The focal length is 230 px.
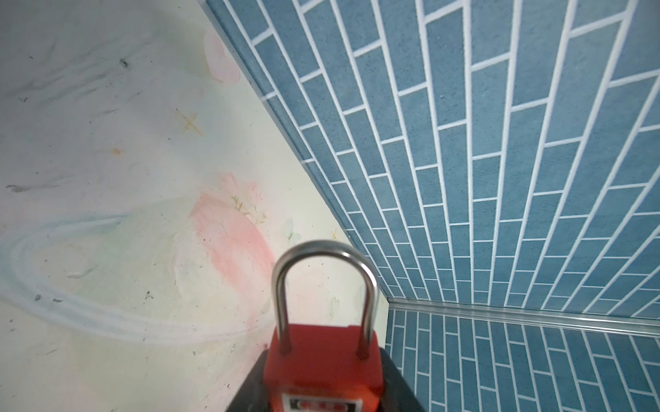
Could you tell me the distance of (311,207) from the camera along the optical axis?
43.1 cm

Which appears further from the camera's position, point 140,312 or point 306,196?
point 306,196

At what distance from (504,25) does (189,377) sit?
455 mm

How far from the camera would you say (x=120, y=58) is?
0.642ft

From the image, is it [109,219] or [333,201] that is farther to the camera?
[333,201]

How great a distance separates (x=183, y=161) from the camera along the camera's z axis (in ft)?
0.770

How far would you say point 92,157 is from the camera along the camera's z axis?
17.6 cm

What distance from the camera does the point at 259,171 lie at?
0.322 meters

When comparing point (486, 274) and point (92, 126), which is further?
point (486, 274)

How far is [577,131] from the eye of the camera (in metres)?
0.288

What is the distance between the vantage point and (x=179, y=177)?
9.06 inches

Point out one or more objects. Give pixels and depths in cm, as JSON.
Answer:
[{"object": "red padlock", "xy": [323, 359], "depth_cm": 7.9}]

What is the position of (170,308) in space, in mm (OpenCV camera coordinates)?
(-140, 72, 215)

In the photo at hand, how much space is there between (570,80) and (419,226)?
0.999 feet

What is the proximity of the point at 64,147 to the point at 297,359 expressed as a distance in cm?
21.5

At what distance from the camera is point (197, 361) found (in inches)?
9.15

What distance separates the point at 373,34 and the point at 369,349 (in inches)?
12.47

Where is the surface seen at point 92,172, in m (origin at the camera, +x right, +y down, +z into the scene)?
(-0.173, -0.038, 0.176)
